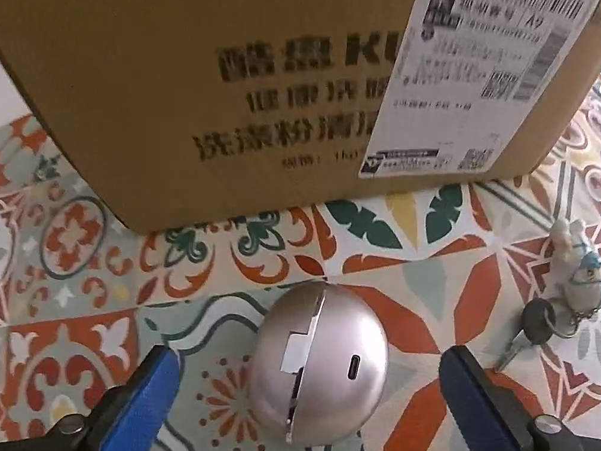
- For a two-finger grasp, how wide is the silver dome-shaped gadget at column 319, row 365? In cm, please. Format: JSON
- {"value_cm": 5}
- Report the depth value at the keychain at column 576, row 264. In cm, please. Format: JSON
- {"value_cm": 15}
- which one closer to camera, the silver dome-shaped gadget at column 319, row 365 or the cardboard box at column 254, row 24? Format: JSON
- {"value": "cardboard box"}
